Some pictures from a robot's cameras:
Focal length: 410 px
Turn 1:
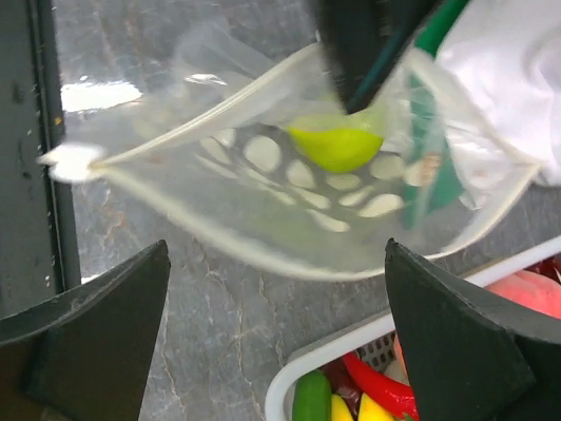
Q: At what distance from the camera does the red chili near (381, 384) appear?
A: That's 32.8 centimeters.
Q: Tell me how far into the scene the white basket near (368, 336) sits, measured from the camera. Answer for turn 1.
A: 32.8 centimeters from the camera.
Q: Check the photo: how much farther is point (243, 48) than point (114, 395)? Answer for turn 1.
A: by 30.4 centimeters
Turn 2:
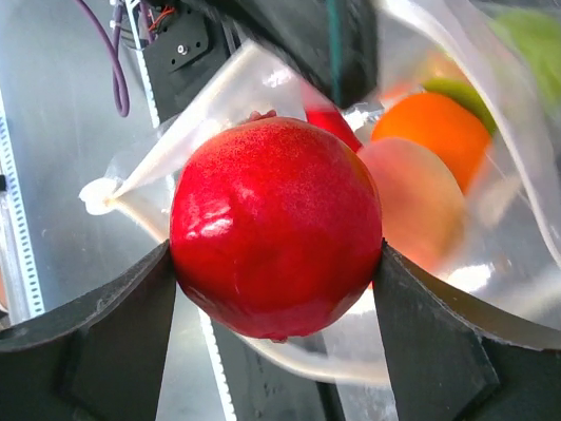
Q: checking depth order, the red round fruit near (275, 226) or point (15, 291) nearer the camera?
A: That would be the red round fruit near (275, 226).
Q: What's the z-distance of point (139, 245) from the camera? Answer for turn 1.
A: Somewhere near 39.0 centimeters.
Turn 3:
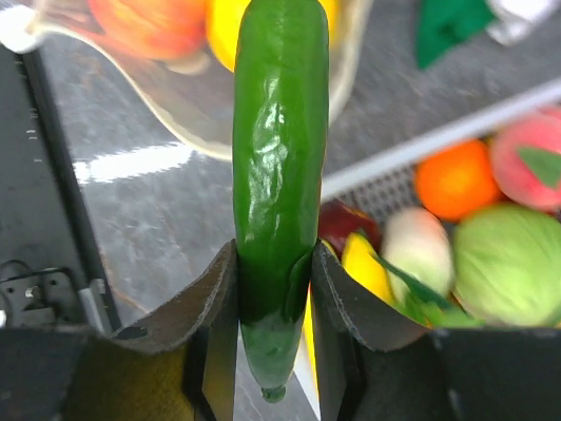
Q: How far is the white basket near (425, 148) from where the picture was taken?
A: It's 29.5 centimeters away.
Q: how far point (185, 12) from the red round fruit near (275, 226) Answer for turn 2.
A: They're about 40.9 centimeters apart.
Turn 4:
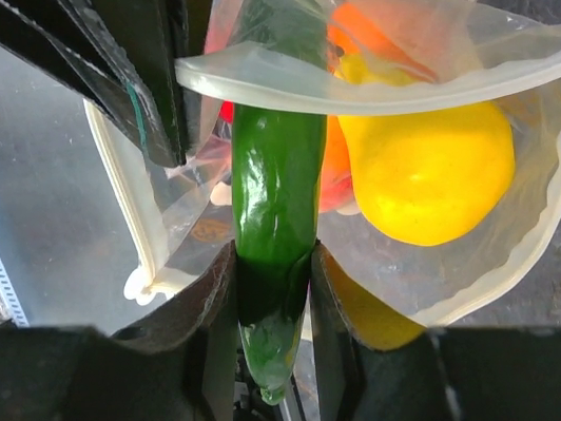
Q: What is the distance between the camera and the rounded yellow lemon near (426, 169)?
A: Maybe 15.4 centimeters.
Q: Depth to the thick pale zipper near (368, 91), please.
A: Roughly 10.2 centimeters from the viewpoint.
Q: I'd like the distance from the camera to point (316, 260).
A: About 12.6 centimeters from the camera.
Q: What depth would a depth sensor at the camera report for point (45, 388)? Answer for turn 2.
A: Depth: 6.5 centimeters.
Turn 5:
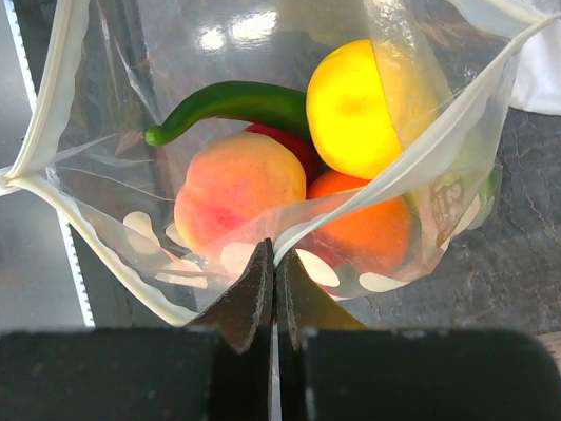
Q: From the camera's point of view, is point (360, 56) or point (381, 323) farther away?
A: Point (381, 323) sits farther back.
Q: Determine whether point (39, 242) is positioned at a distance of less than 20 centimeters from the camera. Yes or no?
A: No
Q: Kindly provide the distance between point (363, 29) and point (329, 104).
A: About 12.5 centimeters.
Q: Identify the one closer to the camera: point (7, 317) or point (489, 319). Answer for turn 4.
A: Point (489, 319) sits closer.
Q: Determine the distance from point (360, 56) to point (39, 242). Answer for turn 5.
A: Looks like 41.3 centimeters.
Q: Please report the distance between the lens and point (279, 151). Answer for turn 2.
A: Depth: 12.0 centimeters.
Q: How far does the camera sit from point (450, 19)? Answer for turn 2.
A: Its depth is about 10.9 centimeters.
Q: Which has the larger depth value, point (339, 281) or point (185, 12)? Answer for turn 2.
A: The more distant is point (185, 12).
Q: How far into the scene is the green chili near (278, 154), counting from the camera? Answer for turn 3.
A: Roughly 12.0 centimeters from the viewpoint.
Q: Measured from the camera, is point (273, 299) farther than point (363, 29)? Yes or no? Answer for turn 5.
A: No
